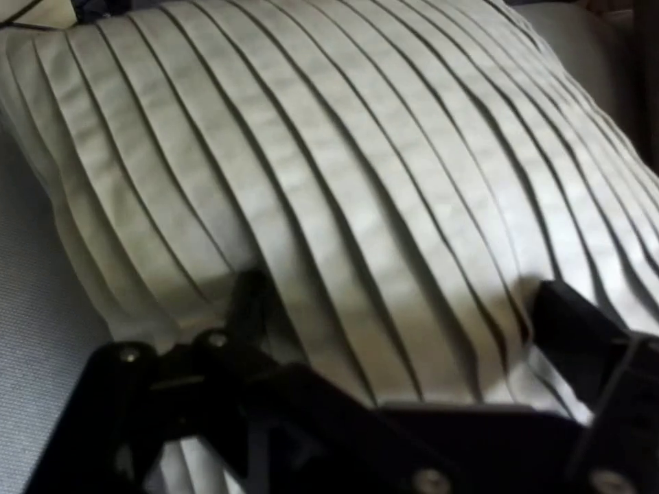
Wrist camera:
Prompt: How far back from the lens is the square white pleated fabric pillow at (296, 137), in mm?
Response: 158 mm

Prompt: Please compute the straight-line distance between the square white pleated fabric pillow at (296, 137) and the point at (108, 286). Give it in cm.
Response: 7.6 cm

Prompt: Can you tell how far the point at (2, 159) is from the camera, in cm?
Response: 24.0 cm

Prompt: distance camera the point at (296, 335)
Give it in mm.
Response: 149 mm

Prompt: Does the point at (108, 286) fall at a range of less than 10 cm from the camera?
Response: no

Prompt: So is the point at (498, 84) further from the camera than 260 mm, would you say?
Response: no

